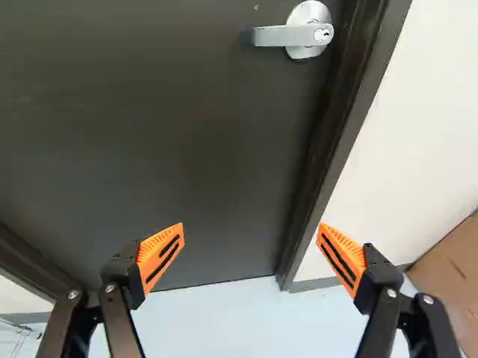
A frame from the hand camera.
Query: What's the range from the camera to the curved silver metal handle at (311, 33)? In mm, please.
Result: Estimated at 269 millimeters.
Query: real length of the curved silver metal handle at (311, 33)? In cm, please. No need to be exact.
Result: 13 centimeters.
